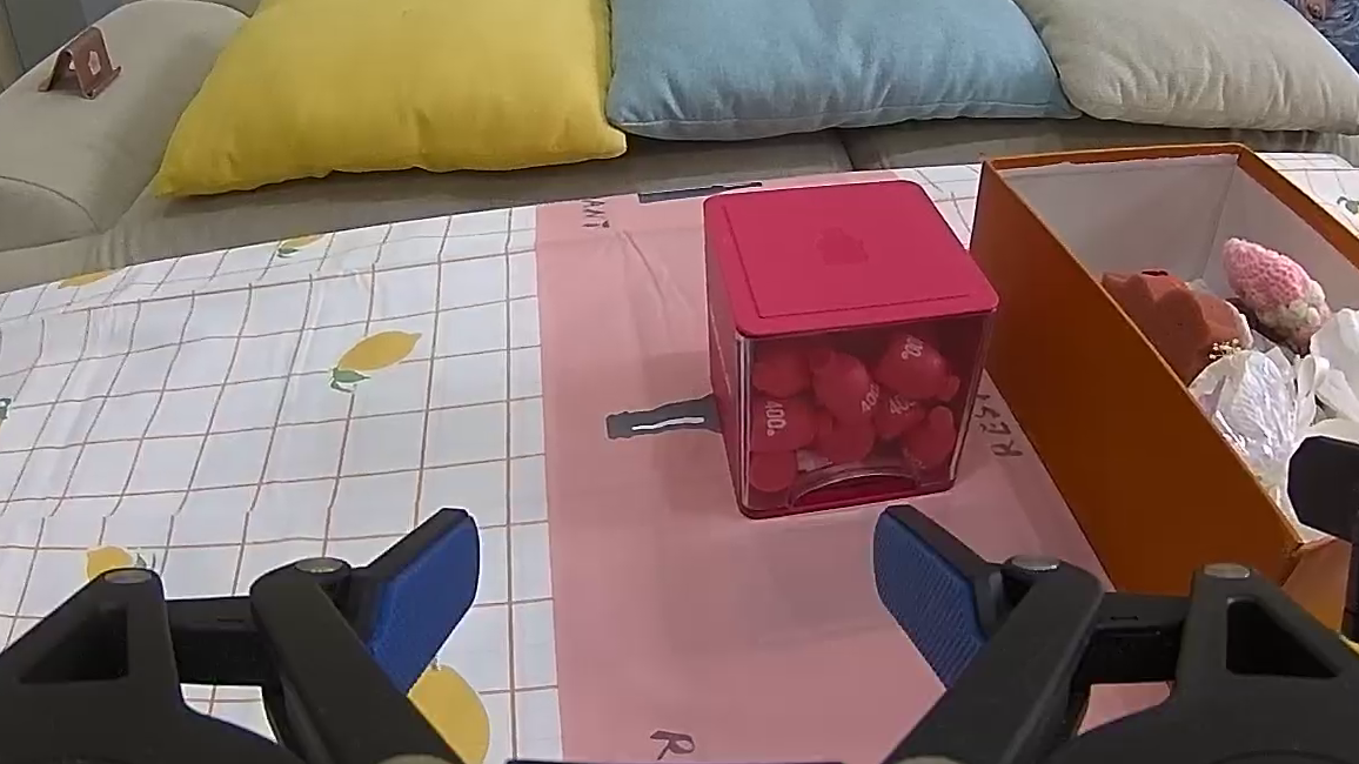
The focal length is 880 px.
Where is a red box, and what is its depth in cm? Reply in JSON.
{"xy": [850, 307], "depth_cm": 37.5}
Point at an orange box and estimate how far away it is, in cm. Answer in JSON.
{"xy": [1164, 497], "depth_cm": 33.6}
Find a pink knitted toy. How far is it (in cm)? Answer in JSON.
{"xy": [1281, 296], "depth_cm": 40.6}
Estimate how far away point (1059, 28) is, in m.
0.760
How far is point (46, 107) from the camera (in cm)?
83.0
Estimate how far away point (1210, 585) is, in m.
0.084
